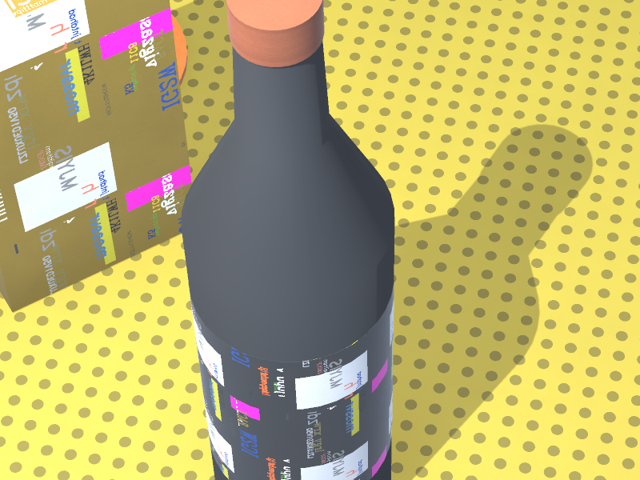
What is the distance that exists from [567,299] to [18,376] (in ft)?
0.824

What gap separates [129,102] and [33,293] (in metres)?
0.115

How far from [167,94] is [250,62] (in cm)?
23.6

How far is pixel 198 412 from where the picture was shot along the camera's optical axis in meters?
0.870

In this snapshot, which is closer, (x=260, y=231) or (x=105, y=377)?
(x=260, y=231)

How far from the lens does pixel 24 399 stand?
876 millimetres

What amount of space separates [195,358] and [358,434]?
142mm

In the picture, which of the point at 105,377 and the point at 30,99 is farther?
the point at 105,377

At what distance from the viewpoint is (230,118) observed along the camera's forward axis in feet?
3.179

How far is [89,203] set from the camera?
2.867ft

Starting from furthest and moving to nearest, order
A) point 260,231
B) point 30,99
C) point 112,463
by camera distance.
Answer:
point 112,463
point 30,99
point 260,231

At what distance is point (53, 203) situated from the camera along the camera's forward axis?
2.823 feet

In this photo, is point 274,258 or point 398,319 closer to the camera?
point 274,258

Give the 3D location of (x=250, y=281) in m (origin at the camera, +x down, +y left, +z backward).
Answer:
(0.014, 0.024, -0.676)

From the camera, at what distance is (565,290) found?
904mm

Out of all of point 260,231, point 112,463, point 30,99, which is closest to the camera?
point 260,231

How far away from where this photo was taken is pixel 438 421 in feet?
2.838

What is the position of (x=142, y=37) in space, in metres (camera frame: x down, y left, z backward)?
(-0.083, 0.073, -0.812)

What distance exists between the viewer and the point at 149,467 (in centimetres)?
85.5

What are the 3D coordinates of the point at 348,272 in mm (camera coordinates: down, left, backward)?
(11, -10, -679)

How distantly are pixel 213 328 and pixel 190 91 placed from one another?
0.947ft

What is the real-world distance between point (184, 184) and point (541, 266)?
6.65 inches

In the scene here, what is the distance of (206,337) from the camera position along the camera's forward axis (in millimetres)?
723
